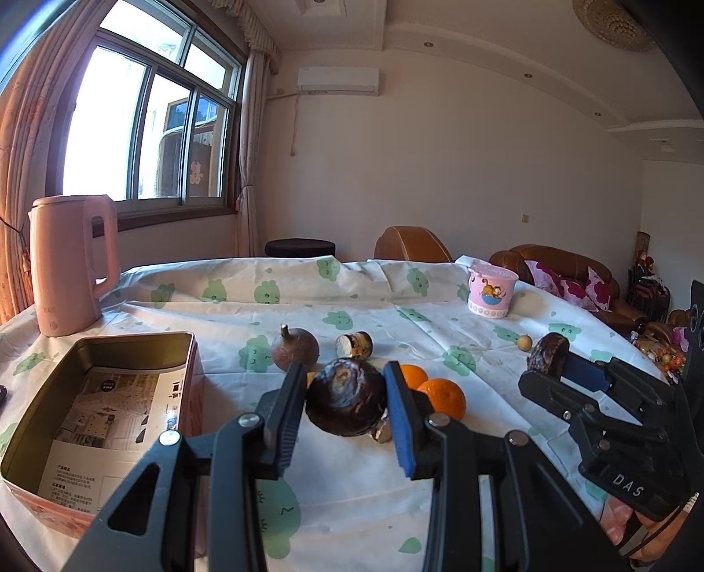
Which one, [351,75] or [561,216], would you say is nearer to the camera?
[351,75]

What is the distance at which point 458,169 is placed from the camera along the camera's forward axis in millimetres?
2273

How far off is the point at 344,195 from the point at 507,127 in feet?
6.549

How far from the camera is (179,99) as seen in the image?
1.202 meters

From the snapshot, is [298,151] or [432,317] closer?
[432,317]

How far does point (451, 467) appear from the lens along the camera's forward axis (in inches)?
2.22

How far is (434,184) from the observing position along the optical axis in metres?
2.349

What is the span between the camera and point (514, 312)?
0.466 metres

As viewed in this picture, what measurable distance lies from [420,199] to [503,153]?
1.121m

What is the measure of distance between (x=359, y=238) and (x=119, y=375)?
2.499 meters

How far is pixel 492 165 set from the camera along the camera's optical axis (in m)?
2.215

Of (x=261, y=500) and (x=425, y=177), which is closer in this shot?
(x=261, y=500)

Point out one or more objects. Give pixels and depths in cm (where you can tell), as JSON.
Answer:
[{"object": "white air conditioner", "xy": [338, 81], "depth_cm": 194.8}, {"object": "brown leather sofa", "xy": [555, 259], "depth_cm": 220.7}, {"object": "pink cartoon cup", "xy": [492, 293], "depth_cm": 43.7}, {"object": "curtained window", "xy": [150, 132]}, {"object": "pink kettle", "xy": [73, 264]}, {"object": "tabletop", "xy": [352, 484], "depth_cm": 14.9}]

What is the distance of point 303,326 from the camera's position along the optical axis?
376mm

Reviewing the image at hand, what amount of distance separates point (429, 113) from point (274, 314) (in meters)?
2.711

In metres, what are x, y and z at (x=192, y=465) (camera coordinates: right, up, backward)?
(-0.046, -0.050, -0.061)

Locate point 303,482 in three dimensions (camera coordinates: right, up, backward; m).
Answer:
(-0.027, -0.119, -0.146)

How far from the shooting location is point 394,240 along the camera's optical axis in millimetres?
1637
